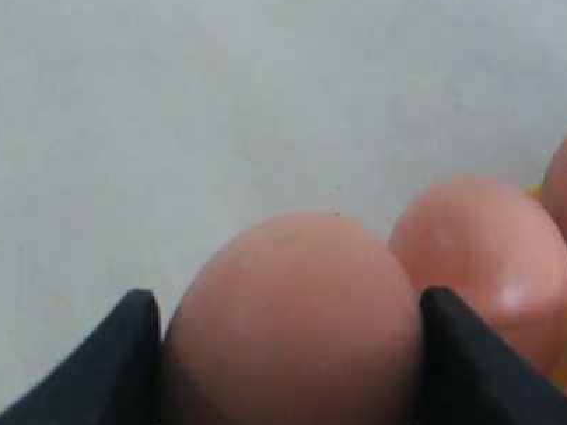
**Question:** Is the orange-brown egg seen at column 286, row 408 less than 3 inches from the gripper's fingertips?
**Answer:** yes

